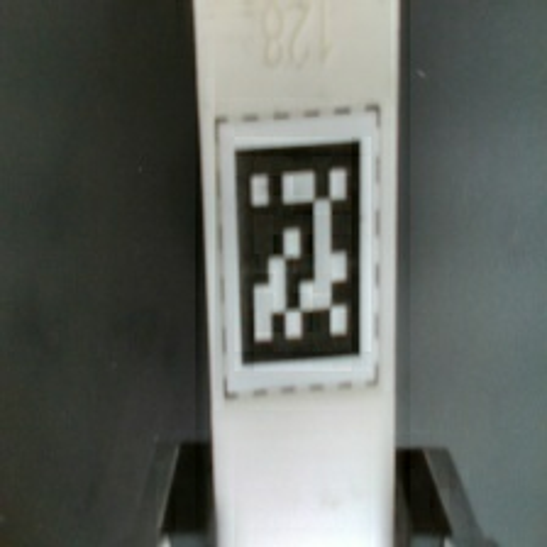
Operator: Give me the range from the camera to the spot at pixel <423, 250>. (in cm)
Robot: I'd say 12.2 centimeters.
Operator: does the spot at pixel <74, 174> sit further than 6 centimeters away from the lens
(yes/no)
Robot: Yes
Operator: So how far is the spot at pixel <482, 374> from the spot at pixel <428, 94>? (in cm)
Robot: Just about 5.5 centimeters.
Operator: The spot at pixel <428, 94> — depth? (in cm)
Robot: Roughly 11.8 centimeters from the viewpoint.
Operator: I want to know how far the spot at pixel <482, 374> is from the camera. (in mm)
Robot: About 127 millimeters from the camera.
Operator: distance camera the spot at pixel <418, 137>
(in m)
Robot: 0.119 meters.
